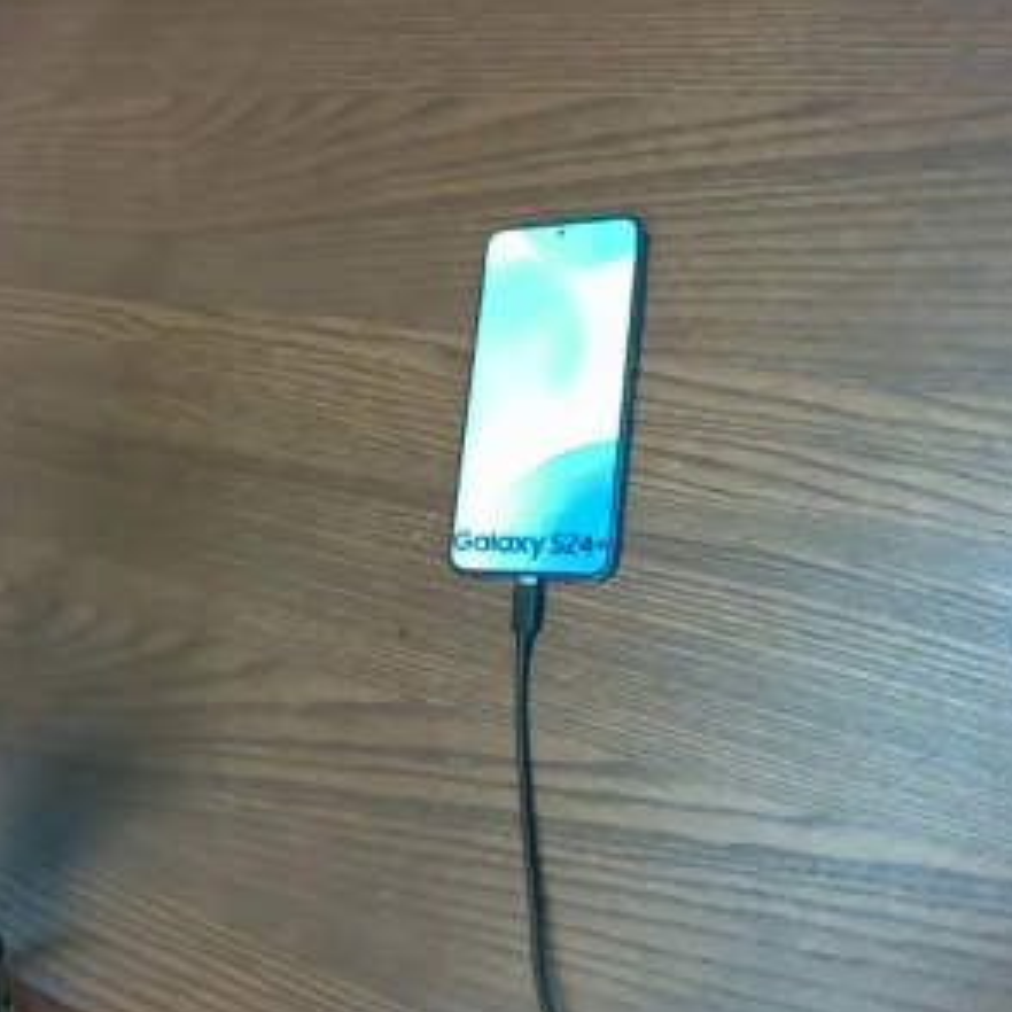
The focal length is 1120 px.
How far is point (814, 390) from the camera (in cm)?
44.2
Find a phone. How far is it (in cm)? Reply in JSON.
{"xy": [562, 270], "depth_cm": 48.9}
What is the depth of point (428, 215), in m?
0.536
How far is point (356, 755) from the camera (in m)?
0.493
